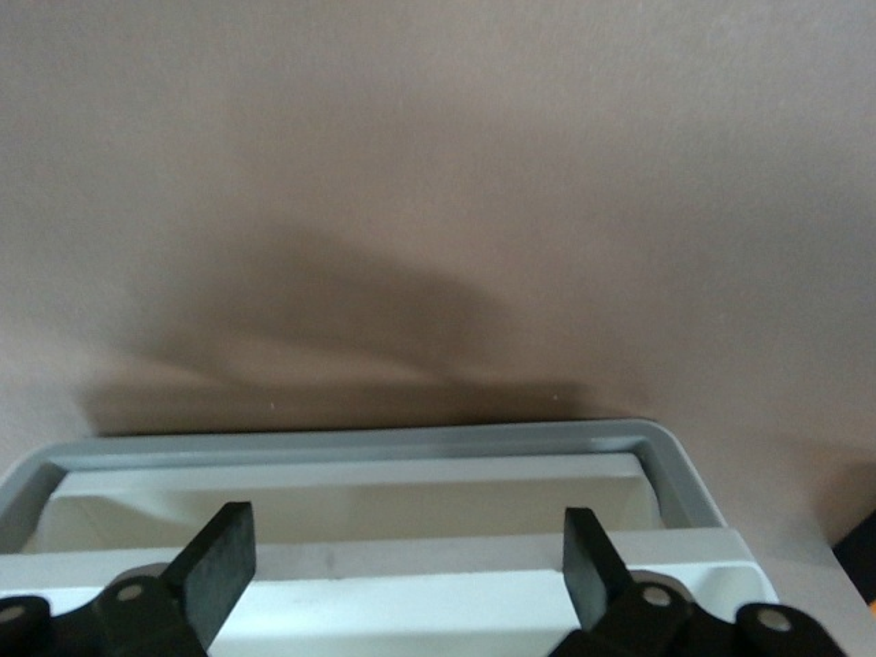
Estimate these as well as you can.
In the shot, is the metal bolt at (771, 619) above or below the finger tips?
Below.
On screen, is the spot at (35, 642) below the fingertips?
Yes.
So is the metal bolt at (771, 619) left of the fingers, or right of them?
Right.
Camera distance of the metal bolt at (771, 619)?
95 mm.
